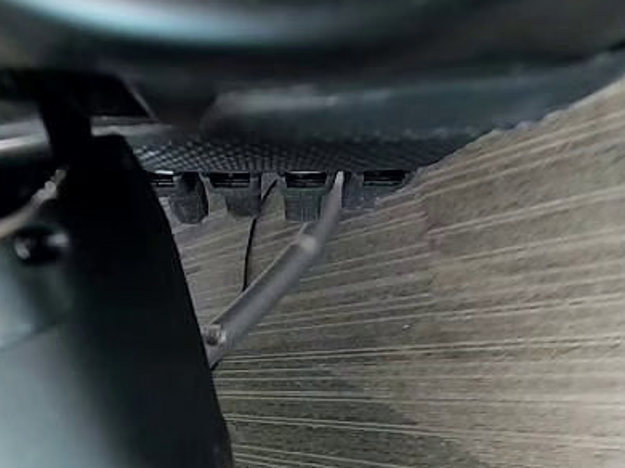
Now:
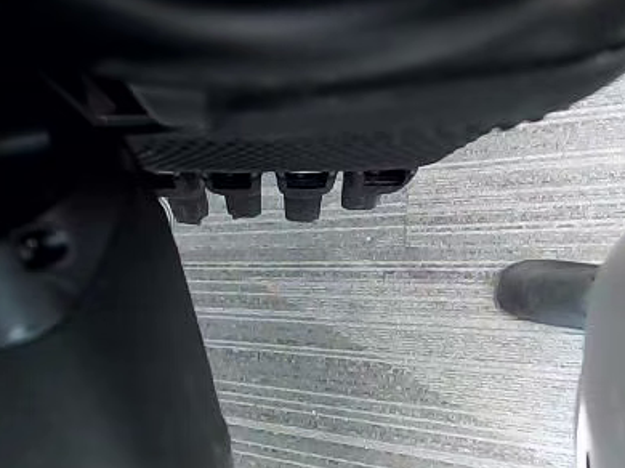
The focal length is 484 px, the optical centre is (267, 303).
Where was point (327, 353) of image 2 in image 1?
[383, 427]
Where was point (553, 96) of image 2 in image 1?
on the gripper
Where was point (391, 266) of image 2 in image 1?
[426, 348]
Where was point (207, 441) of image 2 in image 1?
on the gripper
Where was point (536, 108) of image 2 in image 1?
on the gripper
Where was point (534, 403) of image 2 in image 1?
out of view
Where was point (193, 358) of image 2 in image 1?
on the gripper
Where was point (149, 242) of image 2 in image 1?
on the gripper
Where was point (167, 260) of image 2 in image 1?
on the gripper
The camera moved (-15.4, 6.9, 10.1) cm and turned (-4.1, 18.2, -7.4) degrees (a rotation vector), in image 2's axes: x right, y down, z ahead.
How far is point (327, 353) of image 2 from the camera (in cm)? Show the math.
Same point in image 1: (383, 427)
Lens distortion: small
Corrected for the turn = (383, 427) rotated by (4.1, -18.2, 7.4) degrees = (213, 392)
Disparity in x = 213 − 327 = -114 px
Pixels from centre = 213 − 267 = -54 px
Depth = (focal length × move right − pixels from centre × move ahead) ÷ disparity = (484 × (-15.4) − (-54) × 10.1) ÷ (-114) = (-7453.6 − (-545.4)) ÷ (-114) = -6908.2 ÷ (-114) = 60.6 cm
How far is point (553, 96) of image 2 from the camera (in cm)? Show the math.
Same point in image 1: it moves with the camera, so can't triangulate
Depth ≈ 6.1 cm
